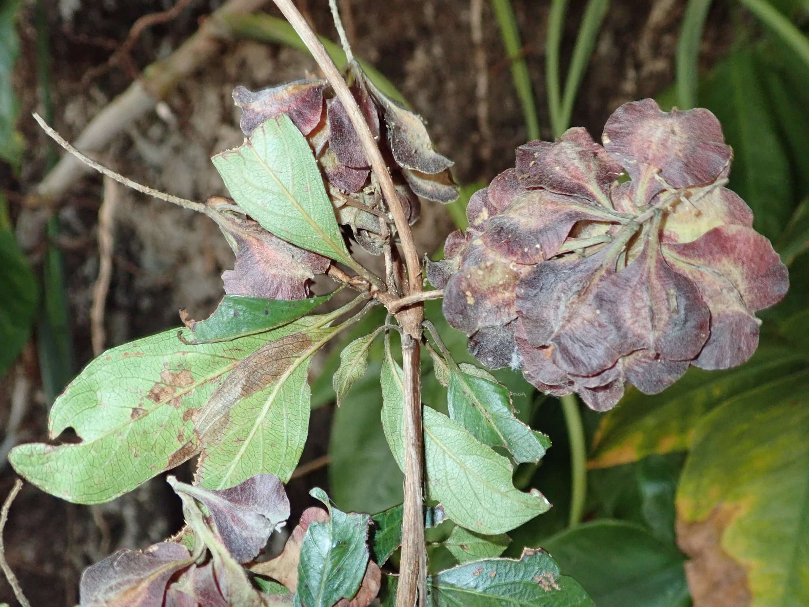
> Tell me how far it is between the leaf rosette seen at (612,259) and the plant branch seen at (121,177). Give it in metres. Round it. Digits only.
0.10
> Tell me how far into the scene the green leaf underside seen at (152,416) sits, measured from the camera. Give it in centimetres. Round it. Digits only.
20
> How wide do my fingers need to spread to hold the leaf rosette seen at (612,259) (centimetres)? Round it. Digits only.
6
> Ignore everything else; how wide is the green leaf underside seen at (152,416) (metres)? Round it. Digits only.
0.03
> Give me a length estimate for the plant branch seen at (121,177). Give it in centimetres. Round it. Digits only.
4
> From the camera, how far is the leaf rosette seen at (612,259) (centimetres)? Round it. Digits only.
18
